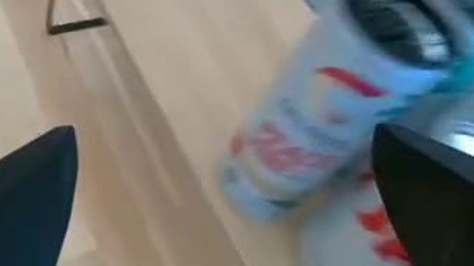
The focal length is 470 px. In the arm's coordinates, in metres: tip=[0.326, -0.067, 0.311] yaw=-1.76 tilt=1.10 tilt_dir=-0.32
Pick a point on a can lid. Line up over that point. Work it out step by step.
Can lid: pixel (394, 16)
Going straight down, the gripper lands: below the image
Error right in the image ≈ 0.096 m
Error up in the image ≈ 0.096 m
Image right, in the arm's axes = (cos(yaw), sin(yaw)) = (cos(-1.76), sin(-1.76)) = (-0.188, -0.982)
Image up, in the arm's axes = (-sin(yaw), cos(yaw)) = (0.982, -0.188)
Move = error right × image right + error up × image up = 0.096 × (-0.188, -0.982) + 0.096 × (0.982, -0.188) = (0.076, -0.112) m
Goal = tip + move = (0.326, -0.067) + (0.076, -0.112) = (0.402, -0.179) m
Distance to move = √(0.076² + (-0.112)²) = 0.135 m
Lined up before moving (within 0.02 m)? 0.135 ≥ 0.02, so no
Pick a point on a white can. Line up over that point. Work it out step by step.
White can: pixel (371, 59)
Going straight down, the gripper lands: below the image
Error right in the image ≈ 0.082 m
Error up in the image ≈ 0.074 m
Image right, in the arm's axes = (cos(yaw), sin(yaw)) = (cos(-1.76), sin(-1.76)) = (-0.188, -0.982)
Image up, in the arm's axes = (-sin(yaw), cos(yaw)) = (0.982, -0.188)
Move = error right × image right + error up × image up = 0.082 × (-0.188, -0.982) + 0.074 × (0.982, -0.188) = (0.057, -0.094) m
Goal = tip + move = (0.326, -0.067) + (0.057, -0.094) = (0.383, -0.161) m
Distance to move = √(0.057² + (-0.094)²) = 0.110 m
Lined up before moving (within 0.02 m)? 0.110 ≥ 0.02, so no
